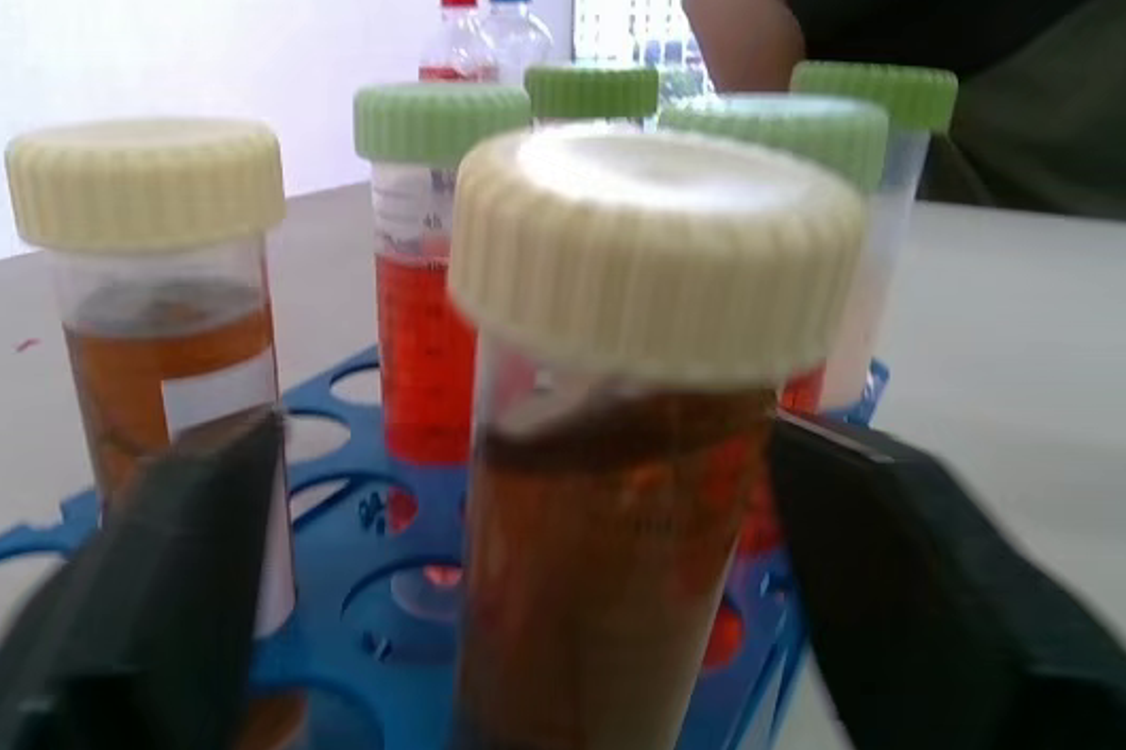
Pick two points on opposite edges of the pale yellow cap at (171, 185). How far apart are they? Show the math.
True size ≈ 3.5 cm
Endpoints: (9, 185), (281, 185)
Size in pixels = 281 - 9 = 272 px
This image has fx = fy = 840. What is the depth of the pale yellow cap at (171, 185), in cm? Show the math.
Depth = focal length · true size / size in pixels = 840 · 3.5 / 272 = 10.8 cm
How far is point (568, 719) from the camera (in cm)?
9.8
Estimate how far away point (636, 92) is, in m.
0.20
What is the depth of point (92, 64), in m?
0.68
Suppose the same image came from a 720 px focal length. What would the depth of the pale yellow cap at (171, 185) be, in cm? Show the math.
Depth = focal length · true size / size in pixels = 720 · 3.5 / 272 = 9.3 cm
